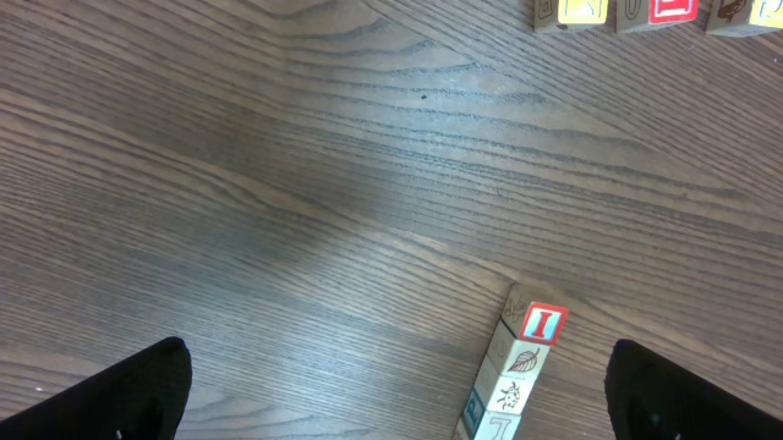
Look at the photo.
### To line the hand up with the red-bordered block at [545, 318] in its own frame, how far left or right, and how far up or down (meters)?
0.106 meters right and 0.110 meters down

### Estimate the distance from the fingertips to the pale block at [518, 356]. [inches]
about 8.5 inches

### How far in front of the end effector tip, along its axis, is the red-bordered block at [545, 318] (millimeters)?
about 147 millimeters

